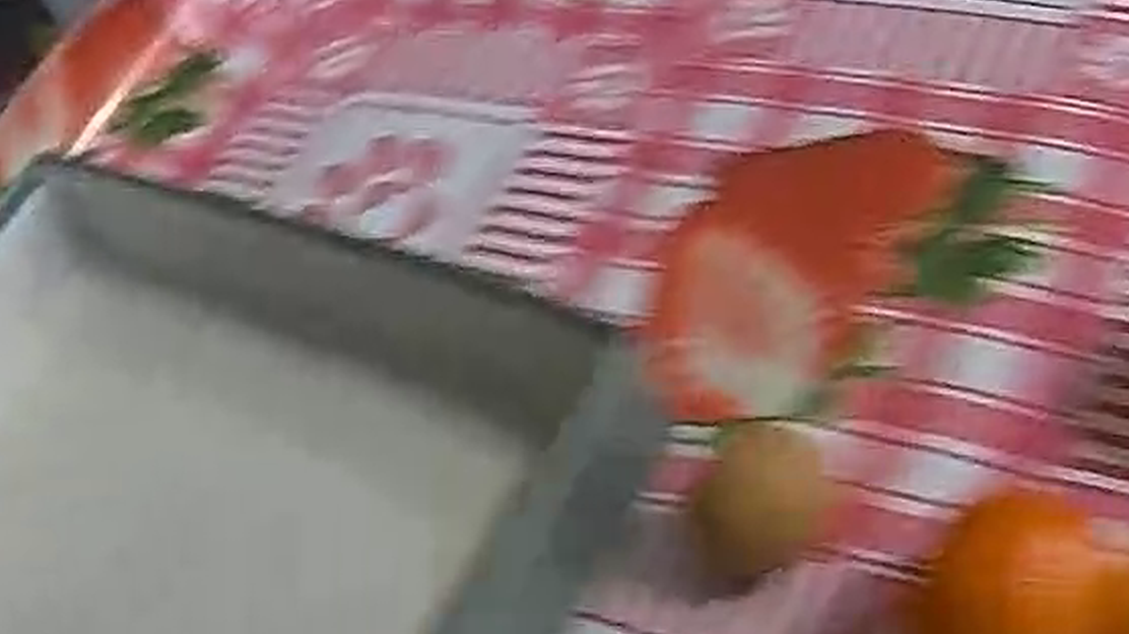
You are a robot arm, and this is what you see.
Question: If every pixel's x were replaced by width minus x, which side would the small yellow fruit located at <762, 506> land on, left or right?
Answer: left

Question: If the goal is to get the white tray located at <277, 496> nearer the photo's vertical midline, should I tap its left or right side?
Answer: left

